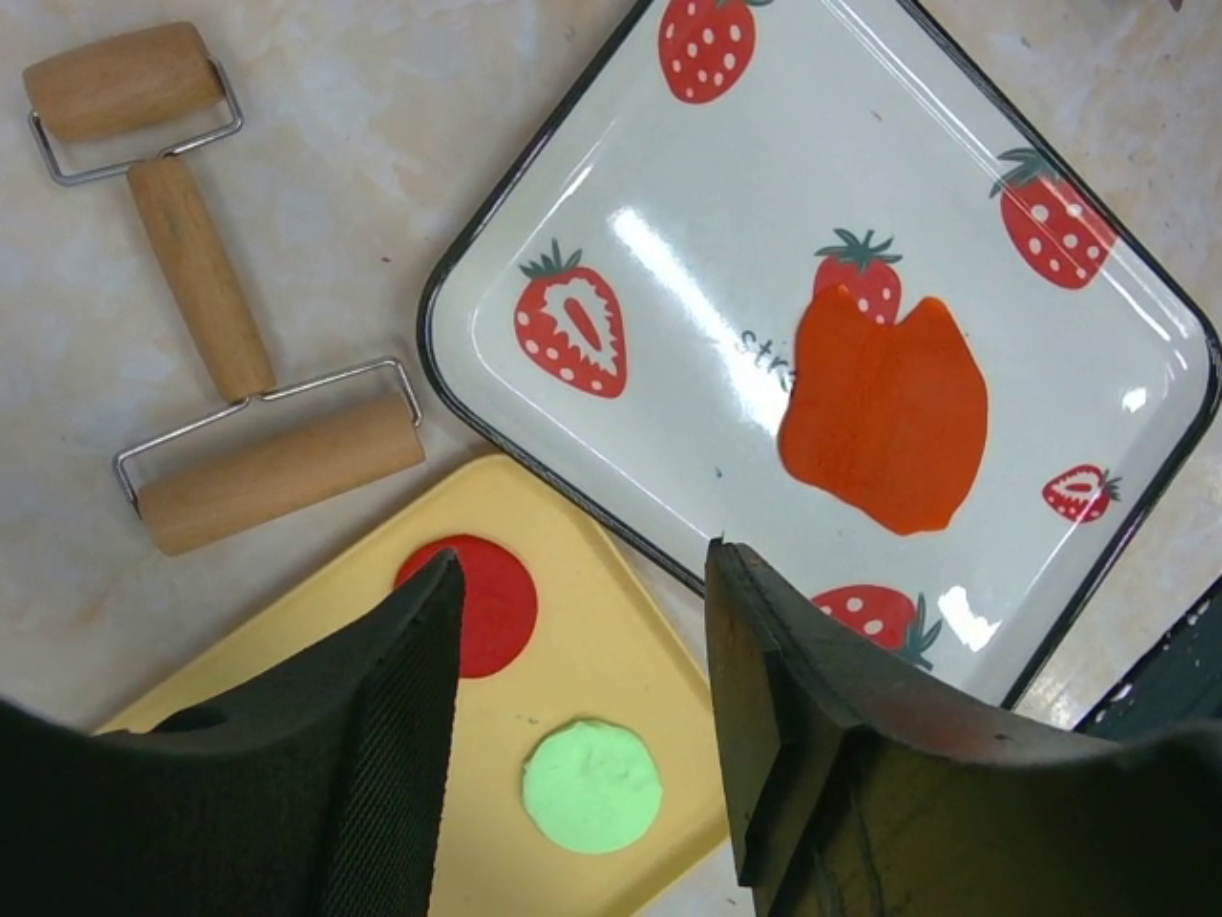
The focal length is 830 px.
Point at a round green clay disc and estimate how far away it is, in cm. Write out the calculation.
Location: (590, 782)
Opposite edges: (531, 819), (652, 758)
Size in the image = √((652 - 531)² + (819 - 758)²) = 136 px
Real size ≈ 6.2 cm
Depth = focal length × real size / size in the image = 830 × 6.2 / 136 = 37.8 cm
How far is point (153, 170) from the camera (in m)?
0.295
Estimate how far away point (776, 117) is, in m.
0.364
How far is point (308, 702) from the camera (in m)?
0.080
